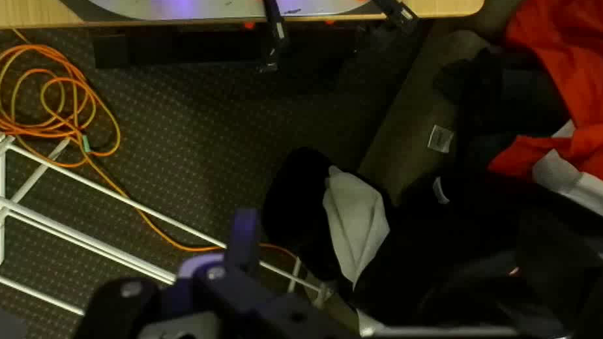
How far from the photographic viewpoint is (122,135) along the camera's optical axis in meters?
1.28

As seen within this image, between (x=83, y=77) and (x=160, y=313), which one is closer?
(x=160, y=313)

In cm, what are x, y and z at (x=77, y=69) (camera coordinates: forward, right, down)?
(124.9, -58.2, -26.0)

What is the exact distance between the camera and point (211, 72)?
4.266 ft

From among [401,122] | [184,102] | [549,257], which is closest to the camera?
[549,257]

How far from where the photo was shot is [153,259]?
51.36 inches

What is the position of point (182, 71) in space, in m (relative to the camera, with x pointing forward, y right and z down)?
(1.288, -0.319, -0.263)

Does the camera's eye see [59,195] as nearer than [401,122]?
No

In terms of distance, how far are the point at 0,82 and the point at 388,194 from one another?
102.3 cm

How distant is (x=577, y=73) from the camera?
2.534 ft

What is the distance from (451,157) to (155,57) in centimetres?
77.5

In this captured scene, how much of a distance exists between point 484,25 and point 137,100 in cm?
86.6

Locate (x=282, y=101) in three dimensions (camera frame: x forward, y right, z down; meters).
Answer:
(1.339, -0.053, -0.190)

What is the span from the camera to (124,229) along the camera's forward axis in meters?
1.29

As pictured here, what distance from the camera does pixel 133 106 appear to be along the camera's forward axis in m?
1.28

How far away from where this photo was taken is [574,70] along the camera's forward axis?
30.61 inches

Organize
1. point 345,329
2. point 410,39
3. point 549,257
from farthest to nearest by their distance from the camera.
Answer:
point 410,39
point 549,257
point 345,329

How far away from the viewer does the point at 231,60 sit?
1.26 metres

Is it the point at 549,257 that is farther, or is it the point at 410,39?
the point at 410,39

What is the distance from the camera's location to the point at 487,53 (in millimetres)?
882

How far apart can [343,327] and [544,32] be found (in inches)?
37.91

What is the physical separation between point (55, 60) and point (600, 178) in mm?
1242

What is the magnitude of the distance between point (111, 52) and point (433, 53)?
0.78 m
